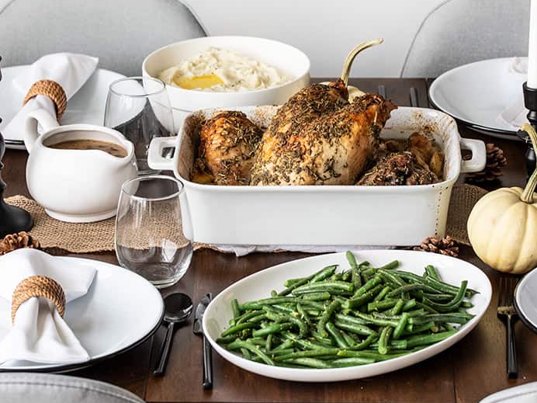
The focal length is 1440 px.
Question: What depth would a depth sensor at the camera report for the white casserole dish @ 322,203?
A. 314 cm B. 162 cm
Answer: B.

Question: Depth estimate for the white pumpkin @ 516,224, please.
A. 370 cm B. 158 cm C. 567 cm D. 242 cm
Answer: B.

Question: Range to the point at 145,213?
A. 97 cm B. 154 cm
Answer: B.

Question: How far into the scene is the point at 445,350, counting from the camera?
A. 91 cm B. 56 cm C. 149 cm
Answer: C.

